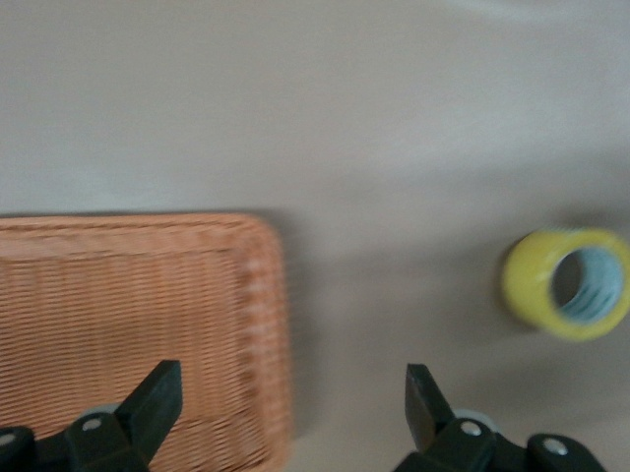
Depth-wise, along the approach, the tape @ (600, 302) lies in front of the fingers by 206mm.
Centering the tool tip on the tape @ (600, 302) calls for a sideways translation of 287mm to the right.
The remaining forward travel before the fingers are even with the brown basket @ (108, 295) is 196mm.
